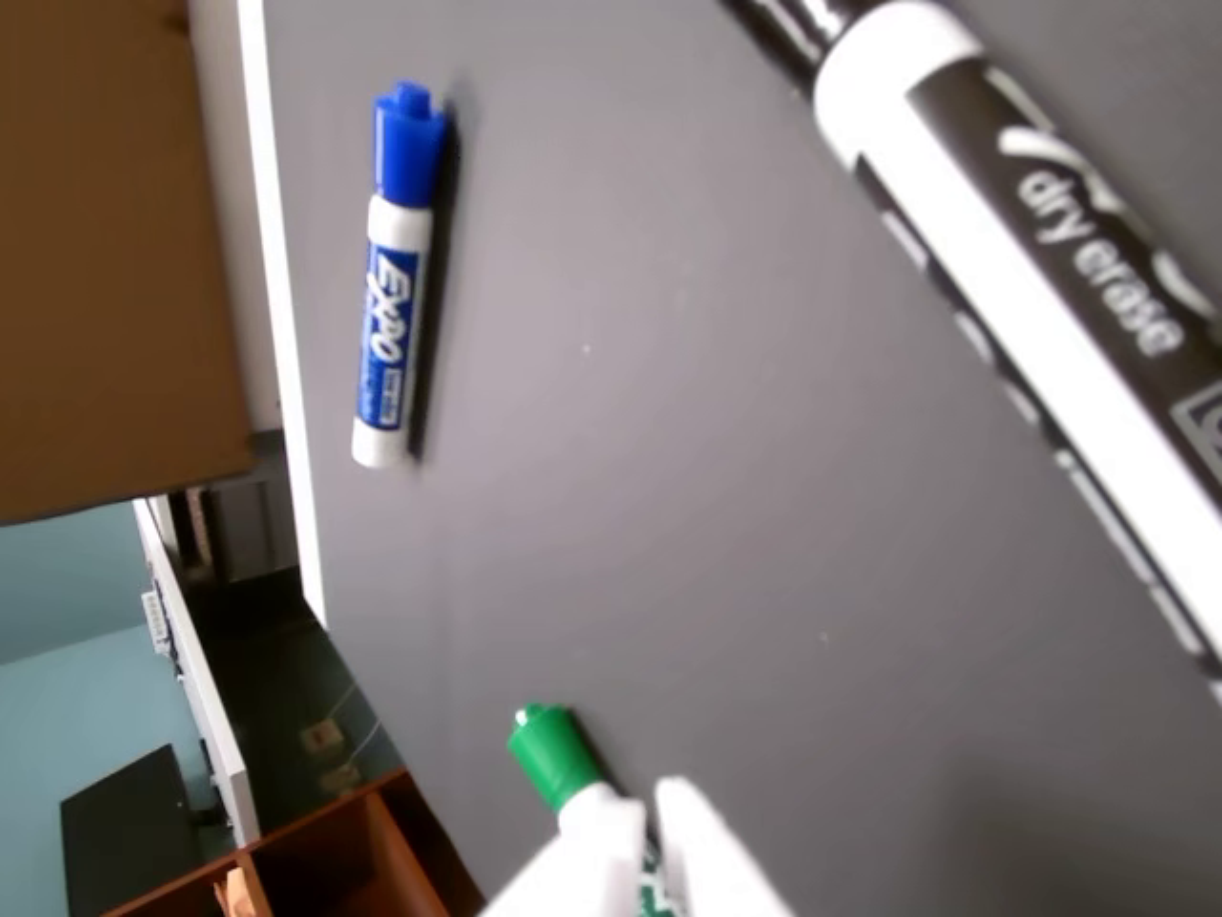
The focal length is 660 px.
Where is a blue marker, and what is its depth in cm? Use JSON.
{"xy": [409, 132], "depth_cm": 16.0}
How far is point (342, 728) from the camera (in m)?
2.205
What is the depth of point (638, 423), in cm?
13.2
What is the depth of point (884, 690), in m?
0.100
